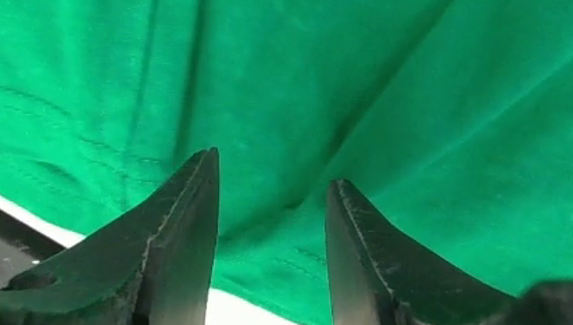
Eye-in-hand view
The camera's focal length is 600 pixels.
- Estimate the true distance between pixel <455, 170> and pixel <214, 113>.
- Estimated: 2.7in.
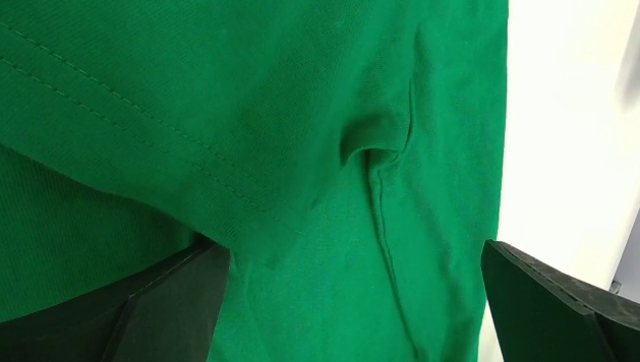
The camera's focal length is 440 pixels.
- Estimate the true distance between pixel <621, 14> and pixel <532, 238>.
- Estimated: 7.1in.
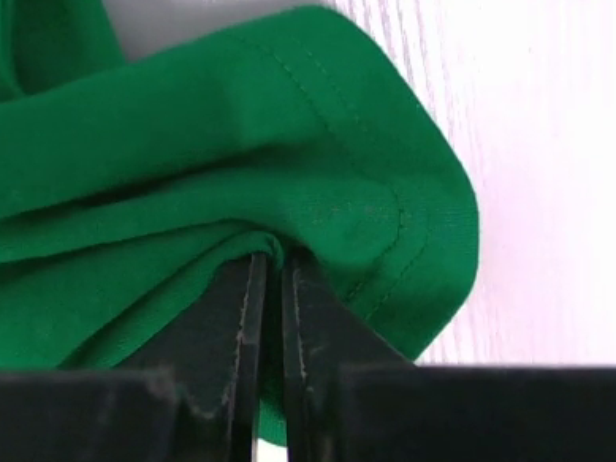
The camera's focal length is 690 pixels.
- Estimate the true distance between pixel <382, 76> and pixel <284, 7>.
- Estimated: 1.1in.
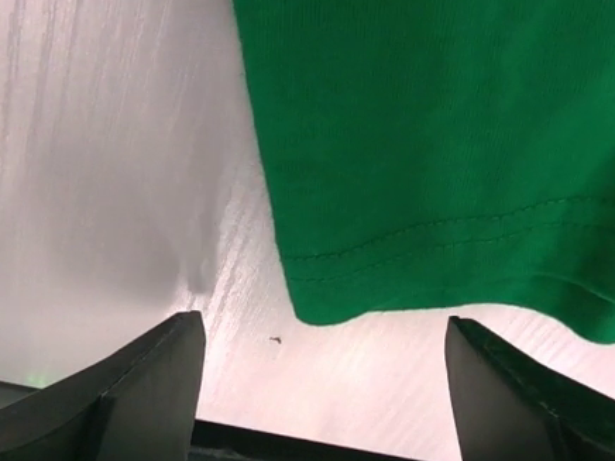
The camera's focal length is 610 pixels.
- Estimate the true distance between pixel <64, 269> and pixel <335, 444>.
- Estimated: 4.2in.
